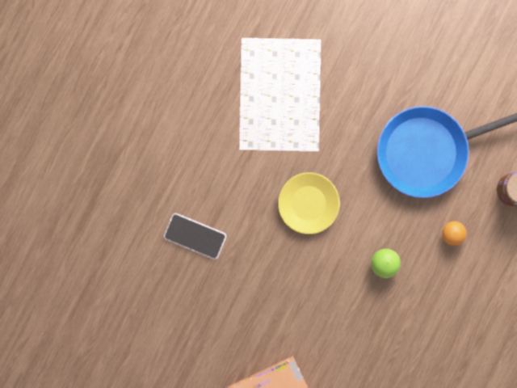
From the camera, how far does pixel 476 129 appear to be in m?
3.272

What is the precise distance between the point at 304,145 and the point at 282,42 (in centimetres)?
28.1

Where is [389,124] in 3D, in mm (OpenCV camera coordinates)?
(346, -182, 3283)

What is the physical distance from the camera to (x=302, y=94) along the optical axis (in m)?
3.322

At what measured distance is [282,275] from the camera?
3.306 meters

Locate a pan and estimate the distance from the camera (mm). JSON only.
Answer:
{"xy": [427, 149], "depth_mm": 3314}

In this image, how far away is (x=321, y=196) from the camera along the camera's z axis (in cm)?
330.9

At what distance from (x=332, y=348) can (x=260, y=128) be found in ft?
2.012

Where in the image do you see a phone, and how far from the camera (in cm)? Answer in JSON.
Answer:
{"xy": [195, 236], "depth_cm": 330.0}

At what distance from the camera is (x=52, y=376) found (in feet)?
10.810

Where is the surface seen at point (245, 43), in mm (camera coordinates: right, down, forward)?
(-33, -402, 3327)

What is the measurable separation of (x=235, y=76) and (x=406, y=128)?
0.476 metres

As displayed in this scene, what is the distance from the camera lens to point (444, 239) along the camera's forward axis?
3274 millimetres

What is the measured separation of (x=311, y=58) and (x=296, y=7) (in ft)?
0.466

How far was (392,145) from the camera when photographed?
3314mm

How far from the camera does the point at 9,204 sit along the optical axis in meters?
3.310
